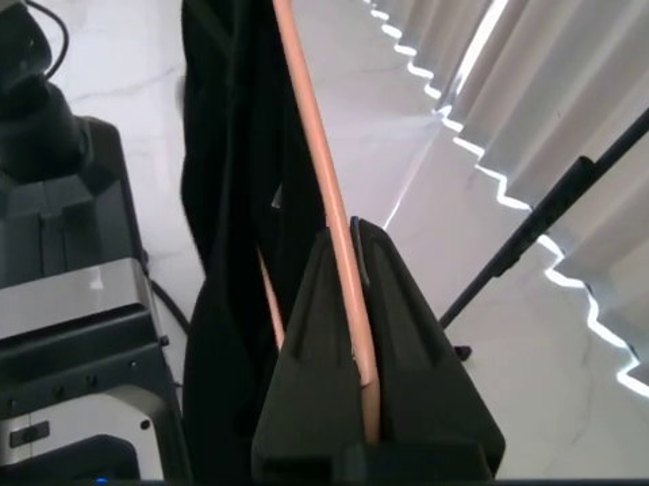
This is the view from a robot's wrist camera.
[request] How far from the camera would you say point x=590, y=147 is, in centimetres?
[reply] about 139.3 centimetres
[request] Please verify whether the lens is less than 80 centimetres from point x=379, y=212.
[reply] no
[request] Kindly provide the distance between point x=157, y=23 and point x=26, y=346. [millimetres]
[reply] about 1948 millimetres
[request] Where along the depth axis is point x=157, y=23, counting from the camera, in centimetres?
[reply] about 191.6 centimetres
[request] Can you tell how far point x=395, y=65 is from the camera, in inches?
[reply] about 85.0 inches
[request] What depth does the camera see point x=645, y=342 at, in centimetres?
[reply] about 129.9 centimetres
